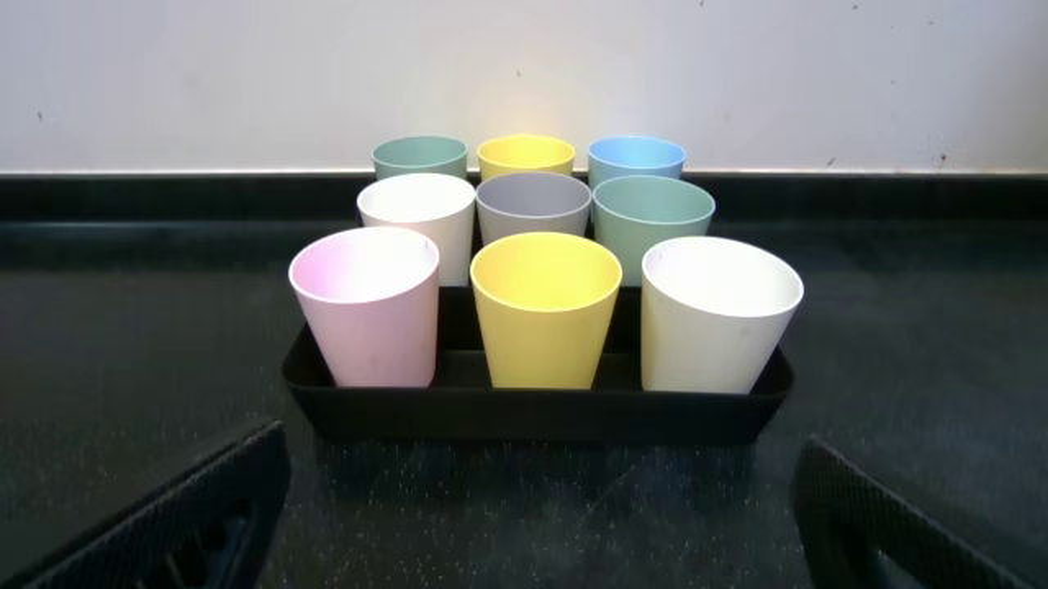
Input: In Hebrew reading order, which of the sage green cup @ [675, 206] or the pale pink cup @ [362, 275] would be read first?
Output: the sage green cup
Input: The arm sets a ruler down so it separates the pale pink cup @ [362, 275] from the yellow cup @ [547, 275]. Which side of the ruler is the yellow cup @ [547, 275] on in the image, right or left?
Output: right
